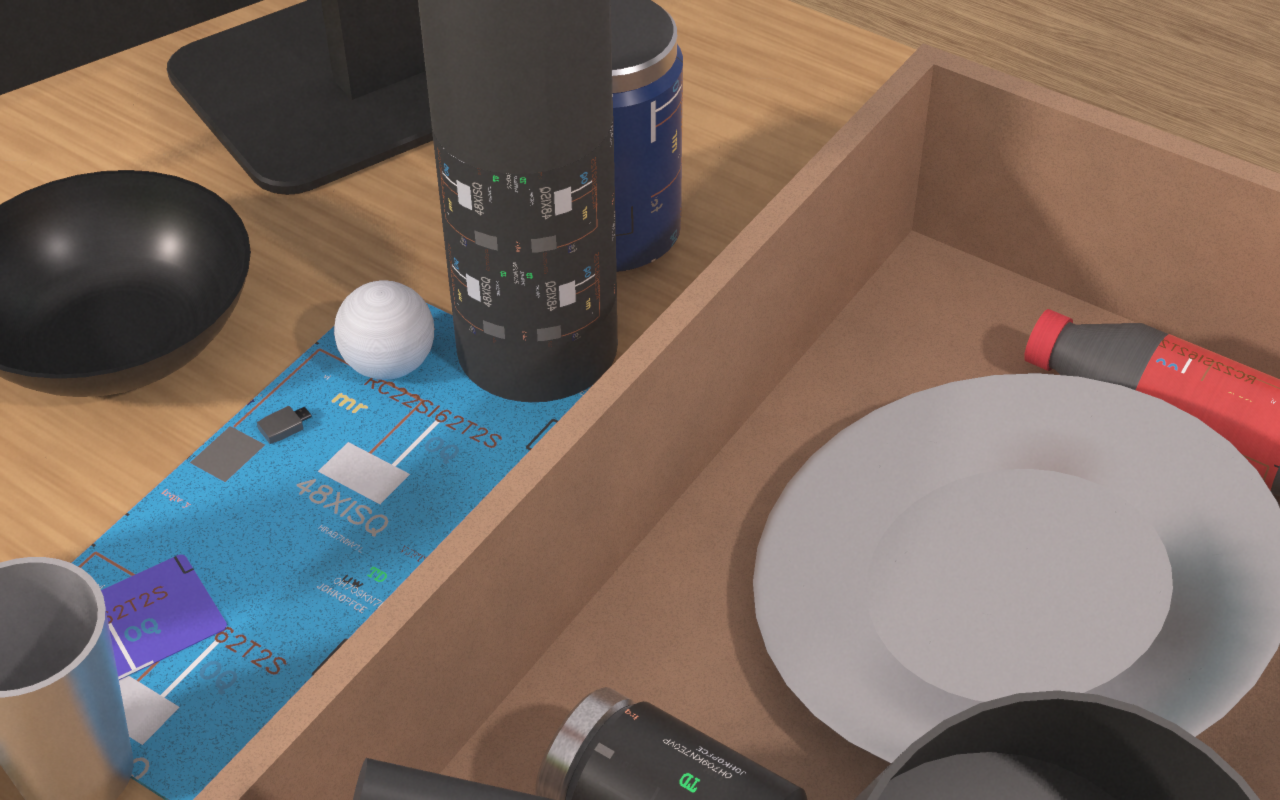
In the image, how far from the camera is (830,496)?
900 mm

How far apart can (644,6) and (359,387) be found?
25.5 cm

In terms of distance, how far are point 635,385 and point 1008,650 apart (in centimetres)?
20.5

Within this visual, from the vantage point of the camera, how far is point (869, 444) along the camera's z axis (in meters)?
0.917

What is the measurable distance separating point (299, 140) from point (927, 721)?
21.55 inches

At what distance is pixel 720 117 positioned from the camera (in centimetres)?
114.8

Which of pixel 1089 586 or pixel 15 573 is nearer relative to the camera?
pixel 15 573

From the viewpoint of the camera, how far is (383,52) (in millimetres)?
1138

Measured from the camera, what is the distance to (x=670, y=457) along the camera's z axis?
0.895 m

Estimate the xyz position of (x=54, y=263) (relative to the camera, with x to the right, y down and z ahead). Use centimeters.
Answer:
(-32.8, -7.7, 103.2)

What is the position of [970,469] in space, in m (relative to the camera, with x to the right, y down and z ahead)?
(0.163, 0.034, 0.906)

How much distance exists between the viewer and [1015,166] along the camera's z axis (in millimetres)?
995

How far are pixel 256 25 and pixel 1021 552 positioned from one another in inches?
24.85

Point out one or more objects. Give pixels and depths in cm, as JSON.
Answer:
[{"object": "bowl", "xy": [114, 280], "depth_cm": 103.9}, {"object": "bottle", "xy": [1170, 379], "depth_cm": 91.5}]

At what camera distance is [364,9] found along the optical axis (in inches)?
43.66

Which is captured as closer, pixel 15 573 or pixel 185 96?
pixel 15 573

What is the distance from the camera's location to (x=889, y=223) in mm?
1029

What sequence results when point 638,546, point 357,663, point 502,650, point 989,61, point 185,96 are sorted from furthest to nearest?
point 989,61, point 185,96, point 638,546, point 502,650, point 357,663
